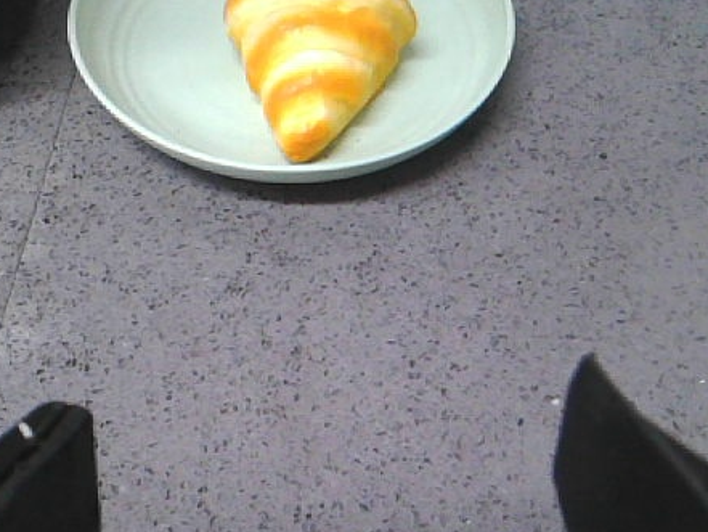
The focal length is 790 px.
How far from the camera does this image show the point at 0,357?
0.277 metres

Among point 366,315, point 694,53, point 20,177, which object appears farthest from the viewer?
point 694,53

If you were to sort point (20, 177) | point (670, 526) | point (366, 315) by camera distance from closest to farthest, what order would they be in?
point (670, 526) < point (366, 315) < point (20, 177)

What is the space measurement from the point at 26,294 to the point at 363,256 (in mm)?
129

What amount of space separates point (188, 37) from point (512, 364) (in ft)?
0.695

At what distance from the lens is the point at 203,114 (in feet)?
1.117

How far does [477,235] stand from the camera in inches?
12.54

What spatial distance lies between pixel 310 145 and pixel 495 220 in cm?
8.1

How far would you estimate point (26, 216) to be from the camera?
1.021 ft

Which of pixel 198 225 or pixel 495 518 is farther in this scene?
pixel 198 225

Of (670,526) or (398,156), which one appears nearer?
(670,526)

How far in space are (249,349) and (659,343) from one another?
0.485 feet

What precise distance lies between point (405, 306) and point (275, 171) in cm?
7.1

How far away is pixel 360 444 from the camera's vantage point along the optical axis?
268 millimetres

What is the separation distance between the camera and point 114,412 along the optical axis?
0.268 meters

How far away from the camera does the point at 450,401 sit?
0.278 meters

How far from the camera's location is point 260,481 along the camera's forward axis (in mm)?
259

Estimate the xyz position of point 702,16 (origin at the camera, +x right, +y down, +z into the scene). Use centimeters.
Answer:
(17.2, -12.3, 40.1)

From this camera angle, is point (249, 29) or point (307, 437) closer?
point (307, 437)

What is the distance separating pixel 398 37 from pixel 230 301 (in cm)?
13.8

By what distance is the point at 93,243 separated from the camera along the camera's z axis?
30.6cm

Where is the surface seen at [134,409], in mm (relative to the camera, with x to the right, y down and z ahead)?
(-75, 49, 269)

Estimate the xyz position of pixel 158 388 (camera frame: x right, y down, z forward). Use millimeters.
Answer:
(-68, 42, 274)
